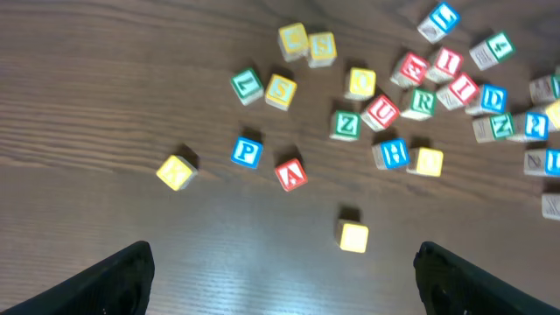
- Hey, can you tell whether the gripper is left or right of the block located at (176, 171) in this picture?
= right
- Moving the block located at (176, 171) toward the yellow cube located at (353, 230): is that a move to the left or to the right in this view?
= right
- Ignoring left and right, is the yellow cube located at (353, 230) up or down from the block located at (176, 171) in the picture?
= down
